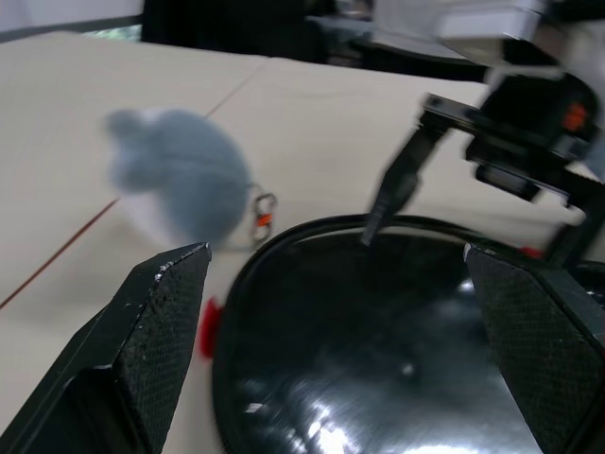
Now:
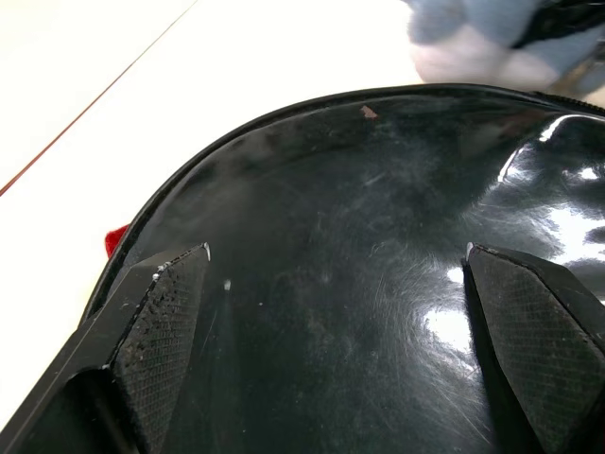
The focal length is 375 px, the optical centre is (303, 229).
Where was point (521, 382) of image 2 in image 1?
on the gripper
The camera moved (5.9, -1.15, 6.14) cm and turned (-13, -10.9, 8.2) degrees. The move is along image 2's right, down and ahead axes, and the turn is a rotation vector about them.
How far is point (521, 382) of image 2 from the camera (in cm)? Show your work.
In image 1: it moves with the camera, so can't triangulate
Depth ~ 7.6 cm
